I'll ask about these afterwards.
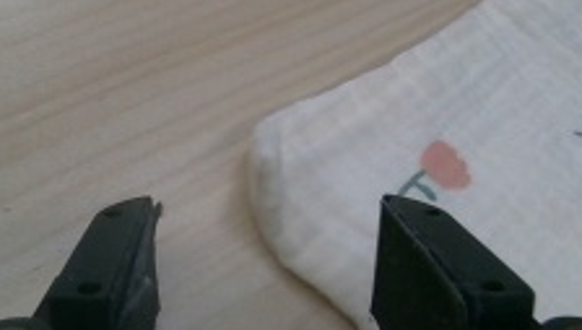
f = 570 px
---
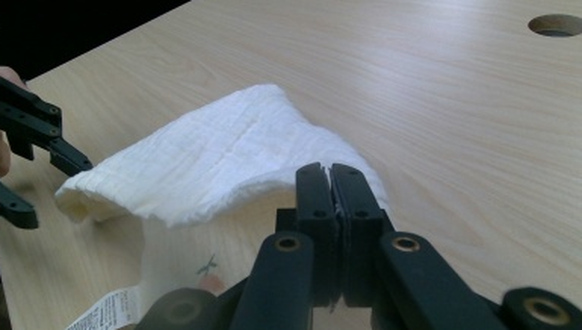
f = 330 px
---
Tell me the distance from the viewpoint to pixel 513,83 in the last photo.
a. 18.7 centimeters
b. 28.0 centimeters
b
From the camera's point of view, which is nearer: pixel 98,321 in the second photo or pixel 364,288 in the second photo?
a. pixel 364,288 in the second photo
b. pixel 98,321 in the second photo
a
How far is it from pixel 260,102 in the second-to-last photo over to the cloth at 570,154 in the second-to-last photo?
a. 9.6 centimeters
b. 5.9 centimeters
a
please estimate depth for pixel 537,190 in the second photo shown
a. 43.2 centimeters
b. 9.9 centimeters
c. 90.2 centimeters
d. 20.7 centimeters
d
